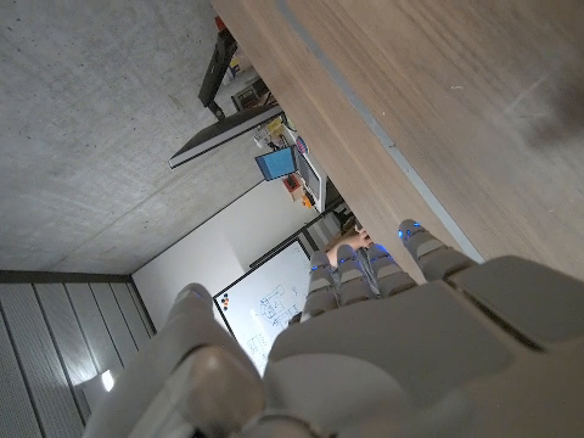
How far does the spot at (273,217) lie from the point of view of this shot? About 2.33 m
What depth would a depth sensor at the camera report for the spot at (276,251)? About 2.00 m
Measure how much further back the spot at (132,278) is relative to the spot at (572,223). About 2.19 m
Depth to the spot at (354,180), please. About 0.41 m
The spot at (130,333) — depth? About 1.96 m
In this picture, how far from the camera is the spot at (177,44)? About 1.05 m
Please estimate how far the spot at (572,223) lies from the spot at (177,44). About 1.24 m
